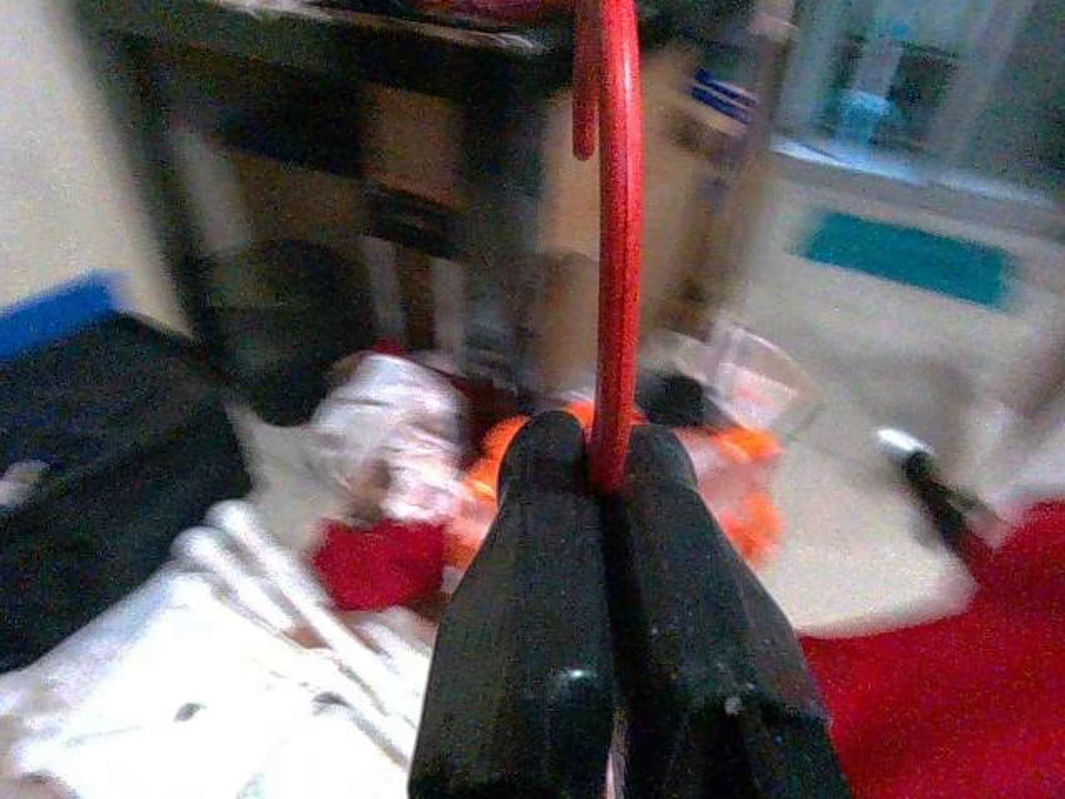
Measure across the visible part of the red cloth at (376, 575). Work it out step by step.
Actual span ≈ 11.7 cm
Opposite edges: (376, 607), (378, 522)
Apparent span = √((378 − 376)² + (607 − 522)²) = 85 px
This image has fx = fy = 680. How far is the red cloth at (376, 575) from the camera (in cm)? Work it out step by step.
Distance from the camera = focal length × actual span ÷ apparent span = 680 × 11.7 ÷ 85 = 93.6 cm
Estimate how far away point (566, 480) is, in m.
0.08
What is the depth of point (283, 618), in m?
0.82
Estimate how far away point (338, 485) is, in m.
1.01
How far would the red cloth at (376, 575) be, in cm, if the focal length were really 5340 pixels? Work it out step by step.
Distance from the camera = focal length × actual span ÷ apparent span = 5340 × 11.7 ÷ 85 = 735.0 cm
